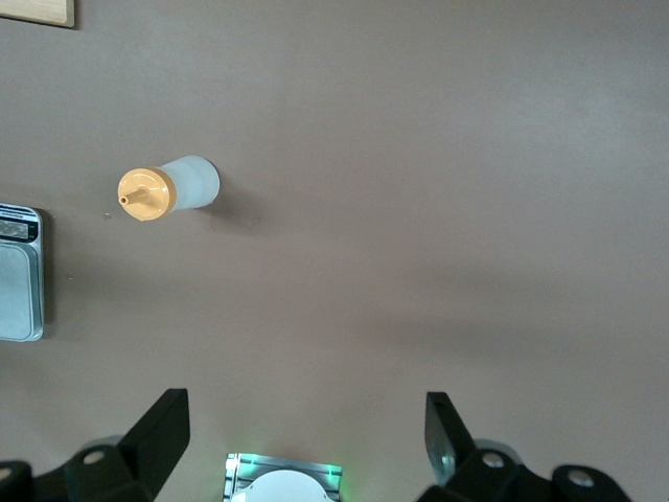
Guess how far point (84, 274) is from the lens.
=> 59.8 centimetres
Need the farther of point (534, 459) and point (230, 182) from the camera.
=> Point (534, 459)
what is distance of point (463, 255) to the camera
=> 59.1 centimetres
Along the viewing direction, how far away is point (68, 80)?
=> 52.9 centimetres
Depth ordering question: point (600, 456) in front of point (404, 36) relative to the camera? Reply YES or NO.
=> NO
